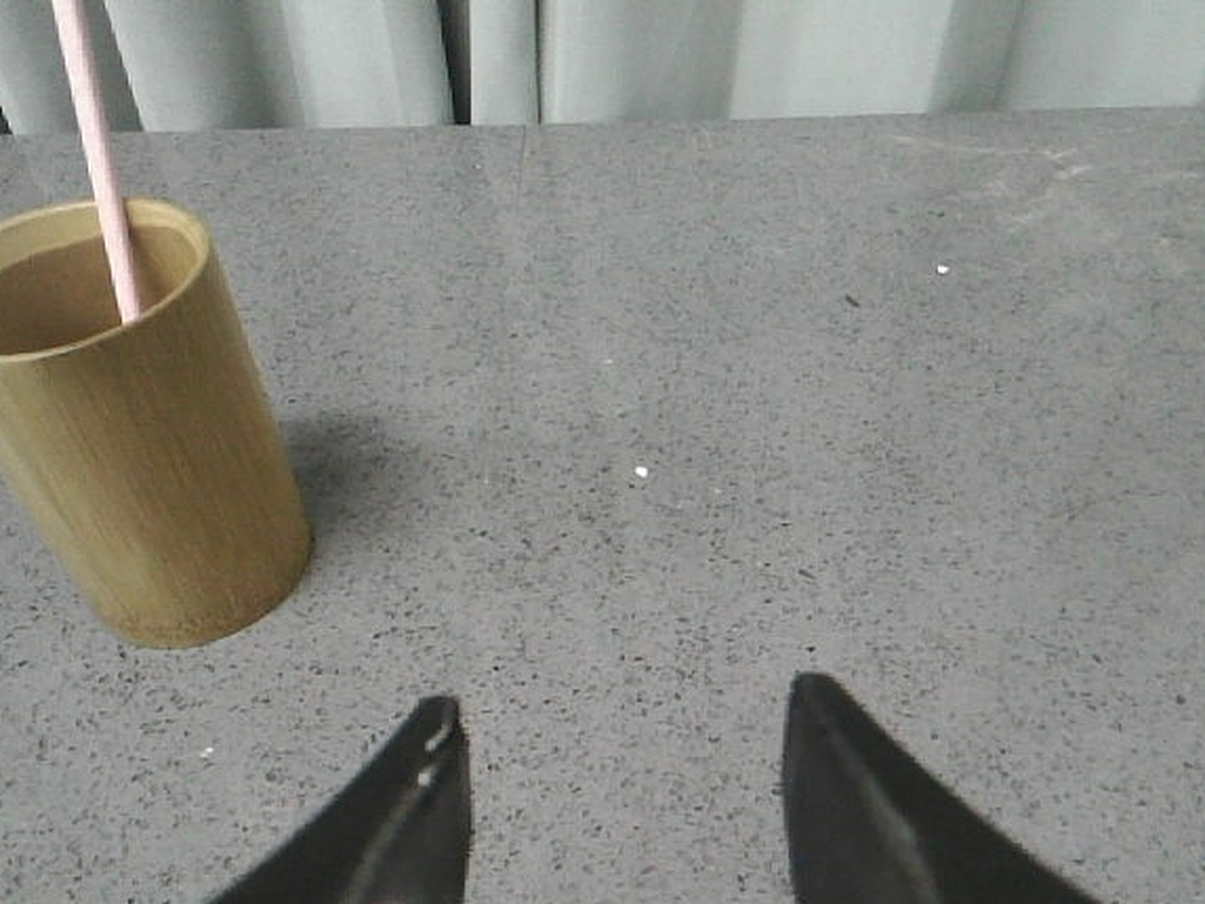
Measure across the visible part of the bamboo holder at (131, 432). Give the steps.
Physical span ~ 14.6 cm
Edges: (41, 208), (197, 641)
Span in the image = sqrt((197 - 41)**2 + (641 - 208)**2) = 460 px
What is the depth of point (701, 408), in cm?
44.1
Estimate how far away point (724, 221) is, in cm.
54.6
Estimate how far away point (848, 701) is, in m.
0.107
